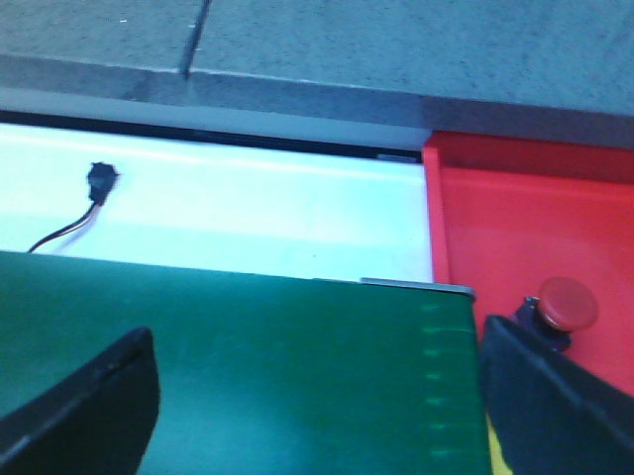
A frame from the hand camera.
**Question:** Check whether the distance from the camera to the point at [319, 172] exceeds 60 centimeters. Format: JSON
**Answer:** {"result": false}

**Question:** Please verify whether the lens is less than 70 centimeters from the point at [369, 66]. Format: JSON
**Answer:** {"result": true}

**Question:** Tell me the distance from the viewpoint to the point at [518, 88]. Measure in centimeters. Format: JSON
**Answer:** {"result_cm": 41.1}

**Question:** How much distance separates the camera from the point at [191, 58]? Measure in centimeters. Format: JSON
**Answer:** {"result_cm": 41.7}

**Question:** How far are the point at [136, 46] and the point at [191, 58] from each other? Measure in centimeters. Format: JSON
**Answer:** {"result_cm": 4.7}

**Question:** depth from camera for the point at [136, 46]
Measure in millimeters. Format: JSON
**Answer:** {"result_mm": 416}

